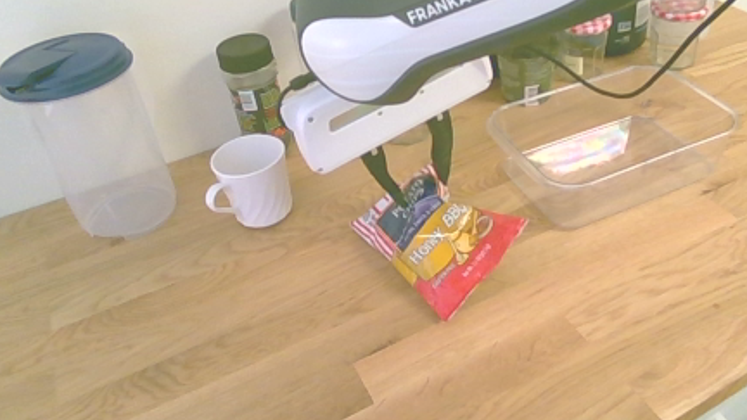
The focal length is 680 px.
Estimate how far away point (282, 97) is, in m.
0.591
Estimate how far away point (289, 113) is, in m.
0.597
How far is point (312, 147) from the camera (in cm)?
61.1
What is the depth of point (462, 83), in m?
0.658
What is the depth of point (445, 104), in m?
0.661
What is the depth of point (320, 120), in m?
0.600
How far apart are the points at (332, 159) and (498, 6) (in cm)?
30.7
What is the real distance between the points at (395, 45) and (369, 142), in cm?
23.9
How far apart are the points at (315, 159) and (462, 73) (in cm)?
16.1
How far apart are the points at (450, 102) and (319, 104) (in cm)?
13.5
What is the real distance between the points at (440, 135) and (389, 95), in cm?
24.9
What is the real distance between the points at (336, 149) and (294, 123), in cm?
4.6
